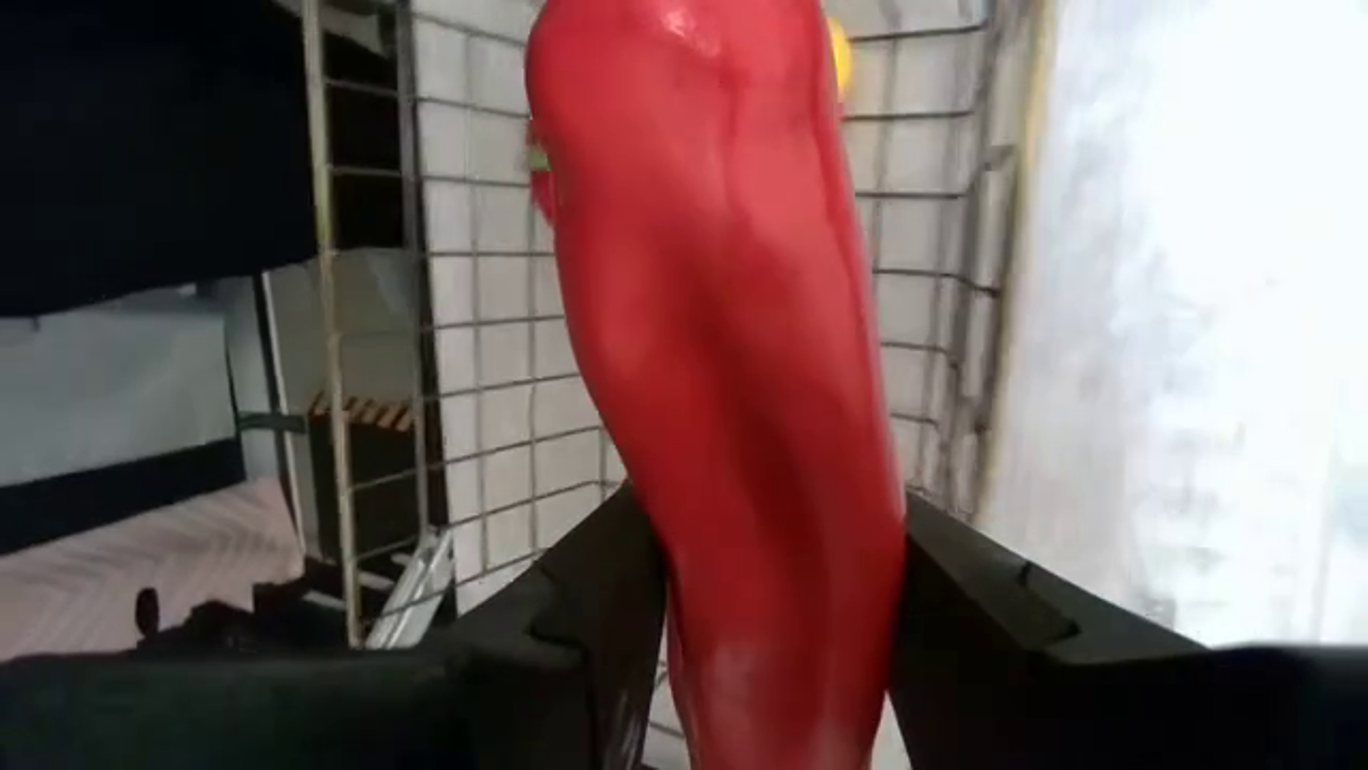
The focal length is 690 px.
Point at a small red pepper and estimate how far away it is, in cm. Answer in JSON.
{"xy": [680, 88], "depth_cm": 6.5}
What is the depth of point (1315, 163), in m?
0.211
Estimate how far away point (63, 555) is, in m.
1.348
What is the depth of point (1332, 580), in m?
0.225
